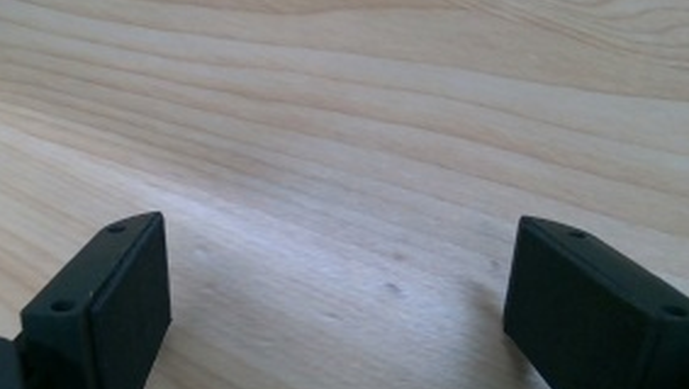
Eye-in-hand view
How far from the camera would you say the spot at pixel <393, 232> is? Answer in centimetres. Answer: 11.6 cm.
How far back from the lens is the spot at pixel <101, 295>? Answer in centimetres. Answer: 6.4 cm.
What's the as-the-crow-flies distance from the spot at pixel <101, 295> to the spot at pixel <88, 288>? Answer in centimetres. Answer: 0.2 cm.
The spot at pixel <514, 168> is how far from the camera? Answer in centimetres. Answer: 12.7 cm.
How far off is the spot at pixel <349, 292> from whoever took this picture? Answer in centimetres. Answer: 10.8 cm.
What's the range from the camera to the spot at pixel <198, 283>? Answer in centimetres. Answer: 10.7 cm.
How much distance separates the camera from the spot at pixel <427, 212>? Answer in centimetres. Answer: 11.9 cm.
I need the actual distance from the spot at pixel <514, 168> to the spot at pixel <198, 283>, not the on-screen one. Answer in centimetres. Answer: 7.6 cm.
